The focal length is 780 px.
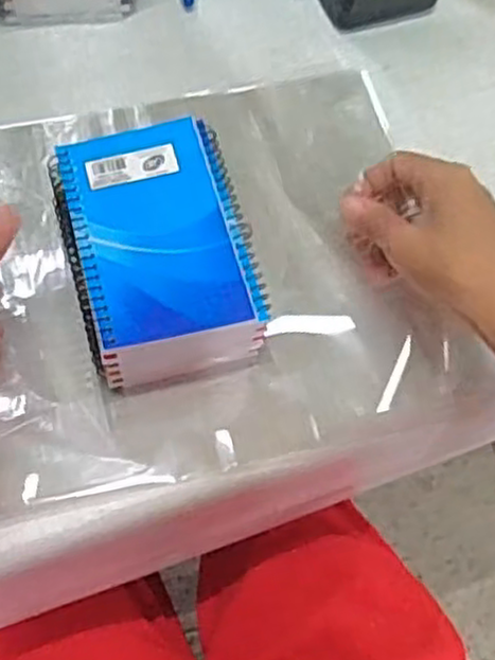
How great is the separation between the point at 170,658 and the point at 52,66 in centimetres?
43.5

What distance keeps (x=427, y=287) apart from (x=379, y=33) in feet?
0.789

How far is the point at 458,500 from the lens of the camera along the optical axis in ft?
3.977

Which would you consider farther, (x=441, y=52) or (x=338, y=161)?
(x=441, y=52)

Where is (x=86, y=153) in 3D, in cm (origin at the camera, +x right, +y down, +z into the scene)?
(-9.1, -10.0, 43.3)

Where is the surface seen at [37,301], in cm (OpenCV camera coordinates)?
(-12.6, -1.7, 45.8)

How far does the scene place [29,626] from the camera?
566mm

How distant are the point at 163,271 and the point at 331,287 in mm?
117

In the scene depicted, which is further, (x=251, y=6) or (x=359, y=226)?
(x=251, y=6)

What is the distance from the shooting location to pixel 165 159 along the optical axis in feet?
1.424

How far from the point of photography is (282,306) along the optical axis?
0.472m

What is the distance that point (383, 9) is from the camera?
54.8 cm

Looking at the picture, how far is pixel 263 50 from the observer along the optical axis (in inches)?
21.39

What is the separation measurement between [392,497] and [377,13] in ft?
2.828

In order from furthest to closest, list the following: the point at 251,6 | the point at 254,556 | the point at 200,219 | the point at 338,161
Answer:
the point at 254,556, the point at 251,6, the point at 338,161, the point at 200,219

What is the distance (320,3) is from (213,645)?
0.479 m

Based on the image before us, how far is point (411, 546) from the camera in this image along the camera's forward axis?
122.8 cm

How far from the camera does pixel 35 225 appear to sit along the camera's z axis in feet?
1.545

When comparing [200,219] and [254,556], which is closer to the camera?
[200,219]

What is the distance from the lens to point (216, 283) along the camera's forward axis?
410mm

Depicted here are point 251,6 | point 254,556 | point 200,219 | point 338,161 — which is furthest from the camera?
point 254,556

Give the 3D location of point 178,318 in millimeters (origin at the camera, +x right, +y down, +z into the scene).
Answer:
(-36, -6, 401)

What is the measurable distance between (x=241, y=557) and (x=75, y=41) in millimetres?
411
